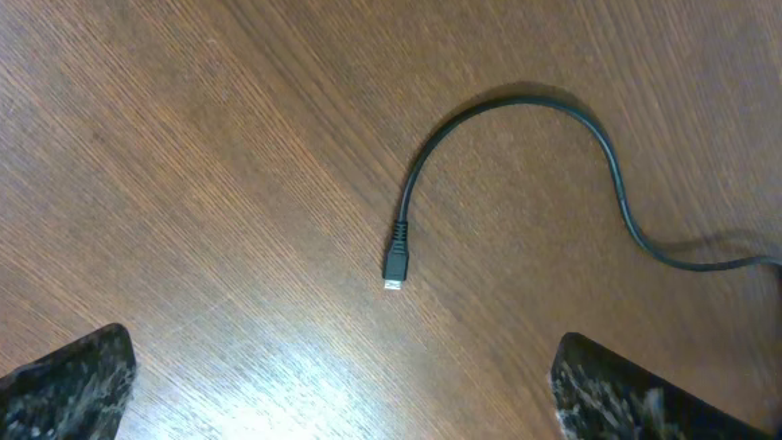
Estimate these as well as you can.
left or right of the jaws: the plug near [397, 250] -> Easy: right.
If the end effector travels 5 in straight along where it's pointed, does it stop short of the plug near [397, 250]? True or false? -> True
